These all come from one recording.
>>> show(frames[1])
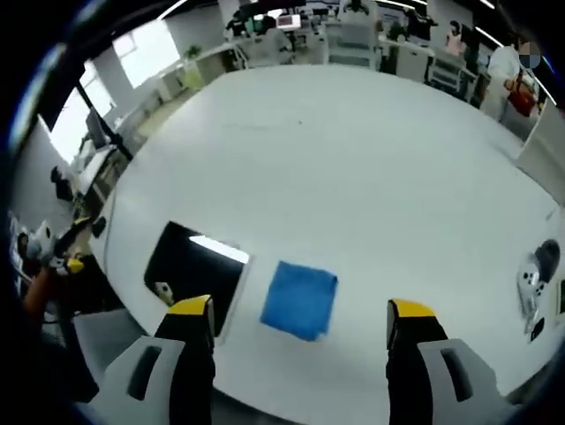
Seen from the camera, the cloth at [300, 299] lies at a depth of 247 millimetres.
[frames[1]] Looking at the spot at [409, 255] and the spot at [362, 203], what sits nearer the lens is the spot at [409, 255].
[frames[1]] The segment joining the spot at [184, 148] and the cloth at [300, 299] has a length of 549 millimetres.
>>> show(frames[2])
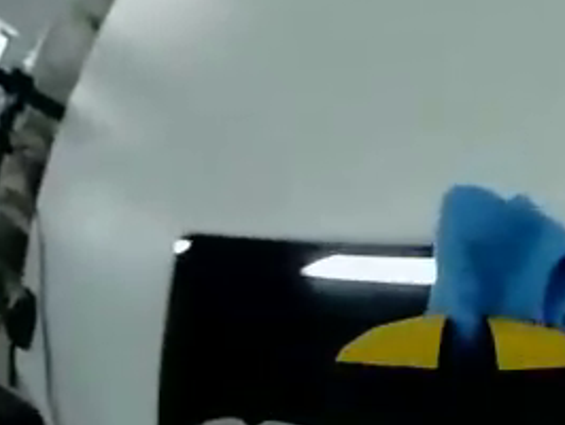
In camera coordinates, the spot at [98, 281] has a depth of 379 millimetres.
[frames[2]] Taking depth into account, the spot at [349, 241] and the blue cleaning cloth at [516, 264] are 88 millimetres apart.
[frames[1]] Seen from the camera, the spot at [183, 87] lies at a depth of 3184 millimetres.
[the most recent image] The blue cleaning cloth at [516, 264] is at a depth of 106 millimetres.
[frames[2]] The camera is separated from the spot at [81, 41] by 4251 millimetres.
